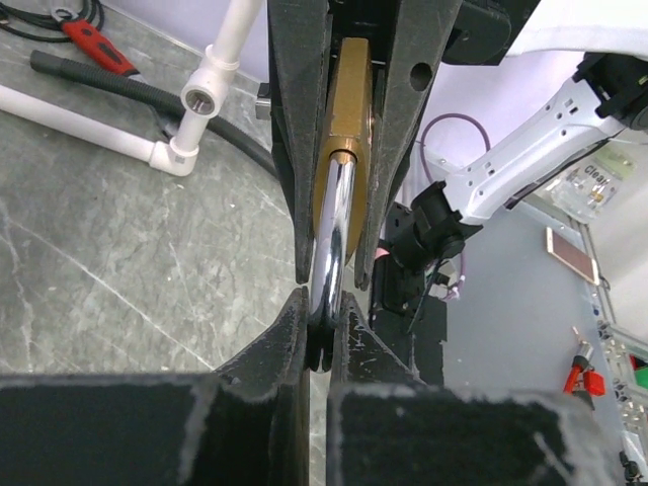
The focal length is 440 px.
Question: Quick one: the spot at pixel 310,248 or the spot at pixel 172,183, which is farther out from the camera?
Answer: The spot at pixel 172,183.

Question: I'm wondering how far the spot at pixel 408,92 is from the spot at pixel 371,53. I need it in inches.
Answer: Roughly 1.1 inches.

Question: Please report the distance between the lens and the spot at pixel 408,92. I need it in inches.
Answer: Roughly 6.1 inches.

Question: How far apart are the spot at pixel 442,289 and the spot at pixel 261,31 in real space, point to point, in inches?
Answer: Roughly 19.7 inches.

